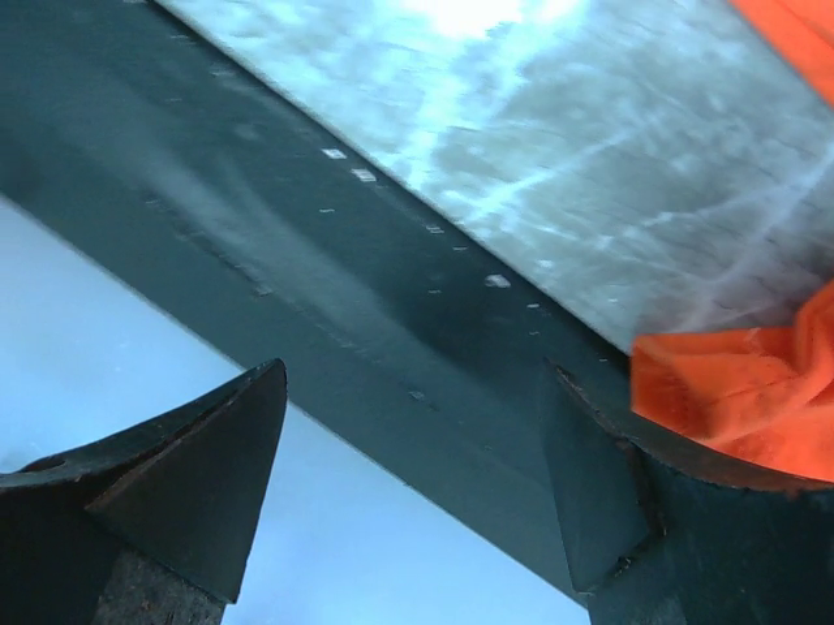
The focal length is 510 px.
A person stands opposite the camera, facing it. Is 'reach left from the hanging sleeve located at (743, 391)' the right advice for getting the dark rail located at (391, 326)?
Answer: no
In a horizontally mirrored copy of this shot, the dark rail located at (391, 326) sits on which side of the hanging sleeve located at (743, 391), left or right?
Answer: right
